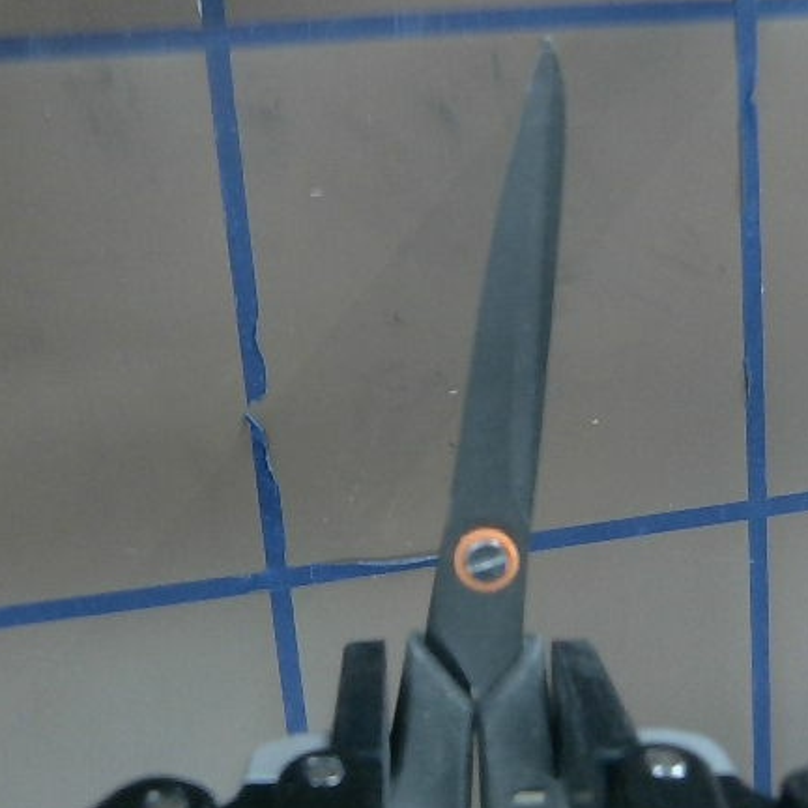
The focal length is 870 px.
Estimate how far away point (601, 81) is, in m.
0.389
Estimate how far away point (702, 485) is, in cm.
42.5
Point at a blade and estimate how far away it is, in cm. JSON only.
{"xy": [477, 606], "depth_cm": 13.8}
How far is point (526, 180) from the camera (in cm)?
14.3
